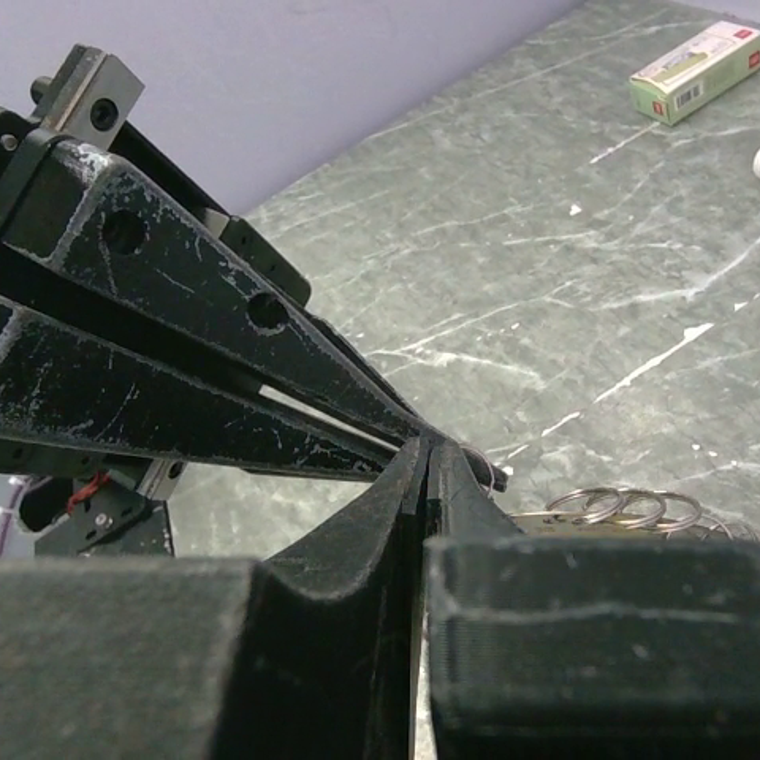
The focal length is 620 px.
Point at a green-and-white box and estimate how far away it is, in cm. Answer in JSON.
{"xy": [700, 70], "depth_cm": 55.6}
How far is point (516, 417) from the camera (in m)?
0.45
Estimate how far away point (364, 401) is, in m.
0.14
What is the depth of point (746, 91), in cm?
57.2
